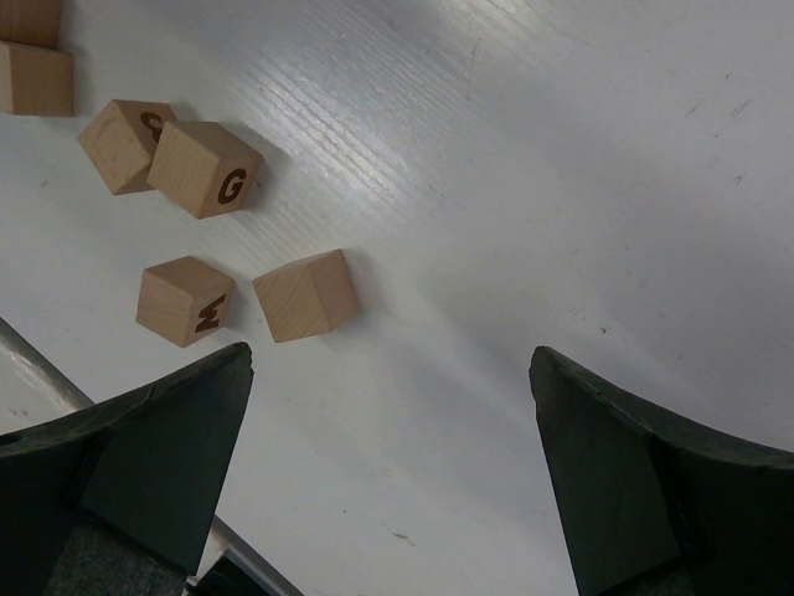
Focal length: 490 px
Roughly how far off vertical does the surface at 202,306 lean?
2 degrees

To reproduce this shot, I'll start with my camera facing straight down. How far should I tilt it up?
27 degrees

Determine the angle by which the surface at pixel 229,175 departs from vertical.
1 degree

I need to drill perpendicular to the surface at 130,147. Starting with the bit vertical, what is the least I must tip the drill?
3 degrees

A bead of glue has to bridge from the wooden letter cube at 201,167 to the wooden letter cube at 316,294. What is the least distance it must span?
33 mm

